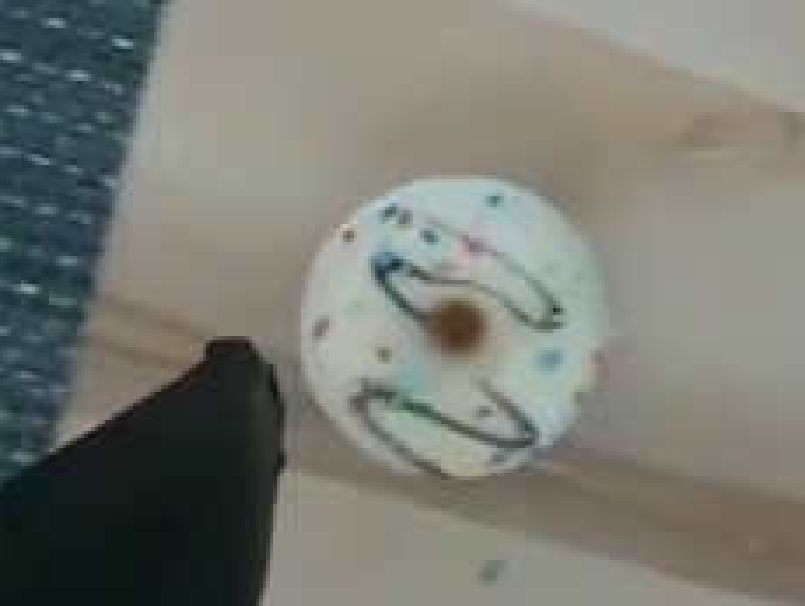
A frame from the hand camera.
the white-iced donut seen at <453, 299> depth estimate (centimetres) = 17.9
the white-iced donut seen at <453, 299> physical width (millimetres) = 49
